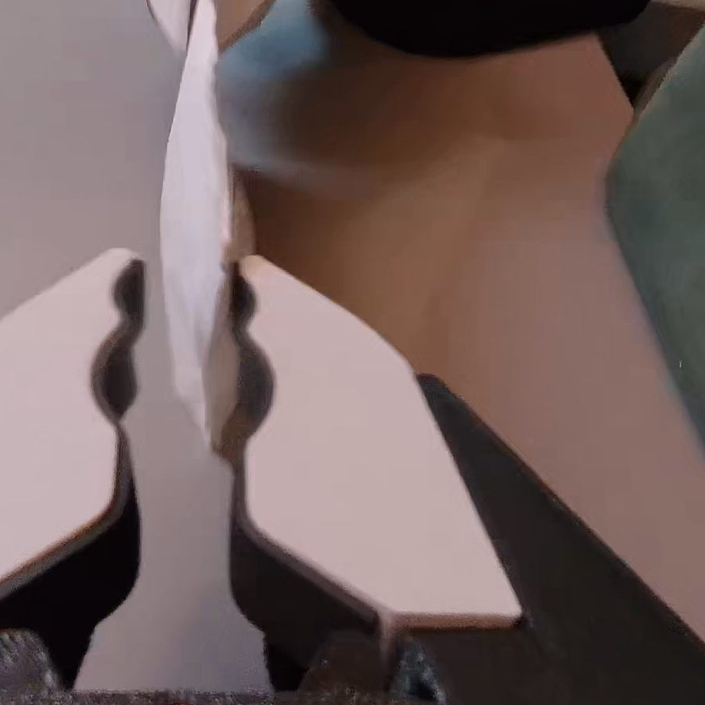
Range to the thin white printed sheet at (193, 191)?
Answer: 0.129 metres
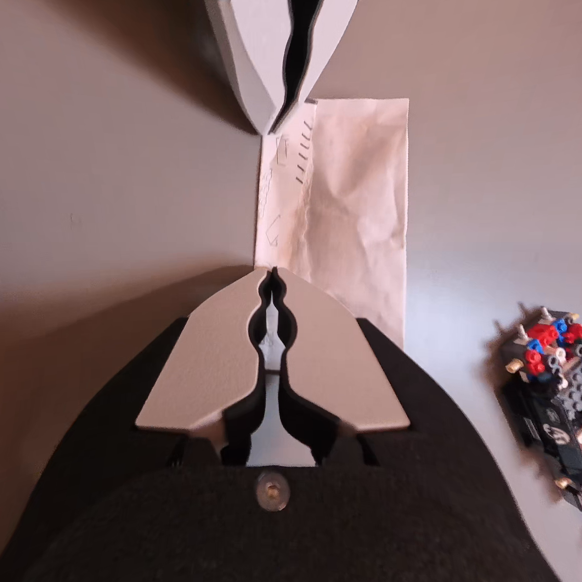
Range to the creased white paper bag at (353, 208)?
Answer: 0.137 metres
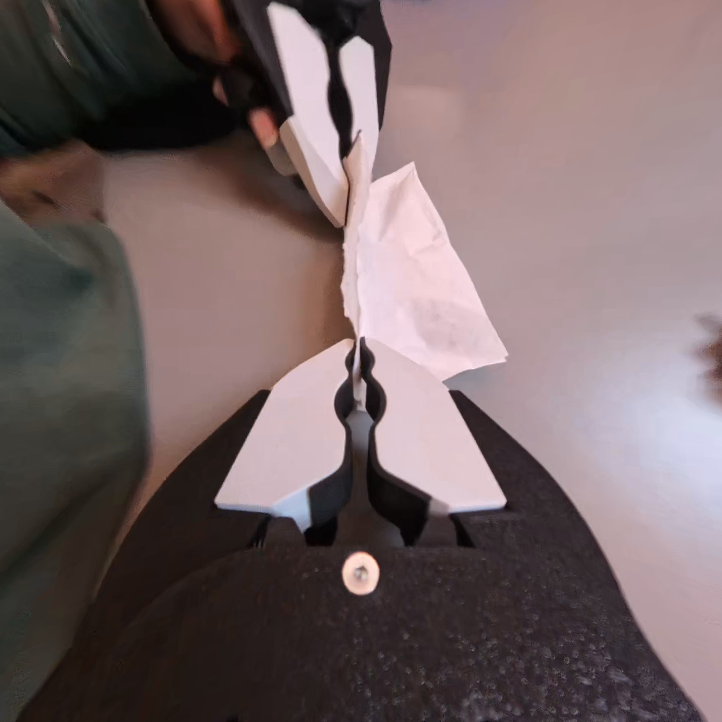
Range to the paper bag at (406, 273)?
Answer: 0.154 metres
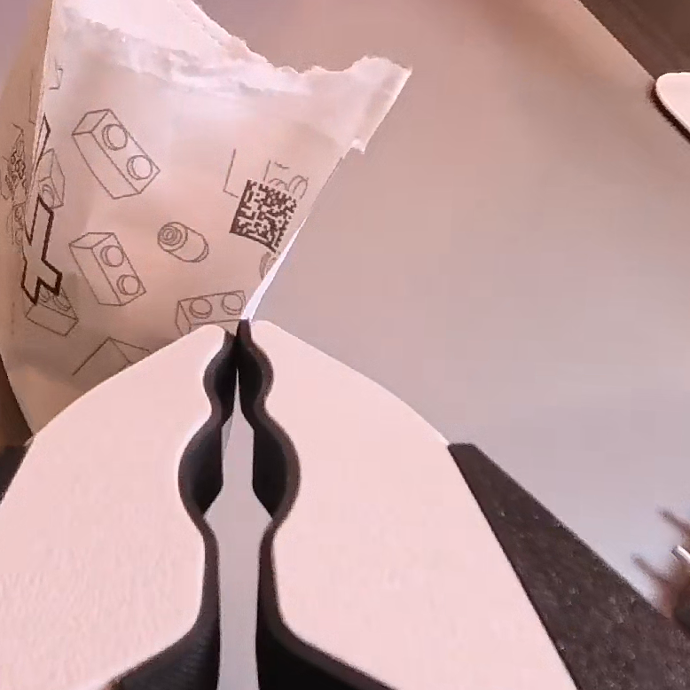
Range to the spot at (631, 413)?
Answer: 0.265 metres
